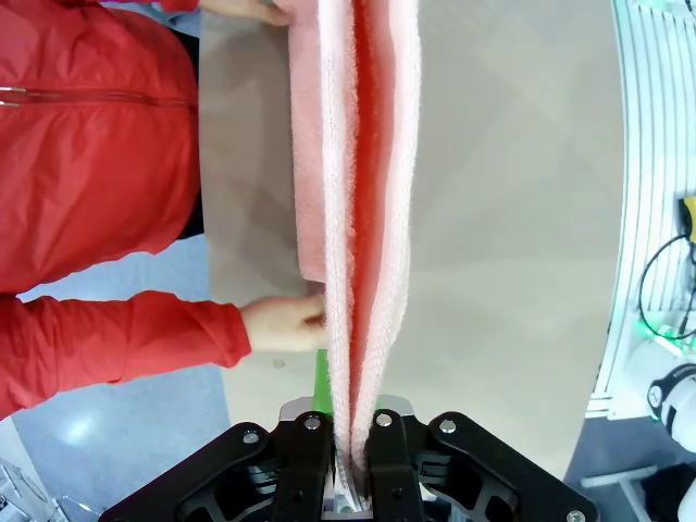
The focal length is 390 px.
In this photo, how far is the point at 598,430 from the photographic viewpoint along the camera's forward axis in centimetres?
150.5

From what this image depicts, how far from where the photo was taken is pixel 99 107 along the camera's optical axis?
0.324m

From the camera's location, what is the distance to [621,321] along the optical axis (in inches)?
24.41

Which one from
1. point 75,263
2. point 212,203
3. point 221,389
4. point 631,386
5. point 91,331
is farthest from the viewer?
point 221,389

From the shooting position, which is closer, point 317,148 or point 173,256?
point 317,148

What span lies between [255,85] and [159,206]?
0.211 metres

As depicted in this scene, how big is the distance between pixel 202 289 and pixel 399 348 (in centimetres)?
121.8

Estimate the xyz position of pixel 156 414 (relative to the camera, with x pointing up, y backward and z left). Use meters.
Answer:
(-0.770, -1.797, 1.000)

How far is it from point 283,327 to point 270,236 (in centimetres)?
14.7

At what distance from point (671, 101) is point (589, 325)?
1.529 feet

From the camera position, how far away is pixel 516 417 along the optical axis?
54.9 cm

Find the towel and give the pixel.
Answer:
(360,218)

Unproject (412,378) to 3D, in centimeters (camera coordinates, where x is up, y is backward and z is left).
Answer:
(-16.4, -55.8, -9.5)

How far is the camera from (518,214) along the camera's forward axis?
480mm

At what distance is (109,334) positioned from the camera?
1.197 feet

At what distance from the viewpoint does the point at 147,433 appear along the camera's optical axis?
1.850m

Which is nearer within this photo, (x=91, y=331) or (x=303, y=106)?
(x=91, y=331)

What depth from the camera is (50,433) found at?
2073 mm
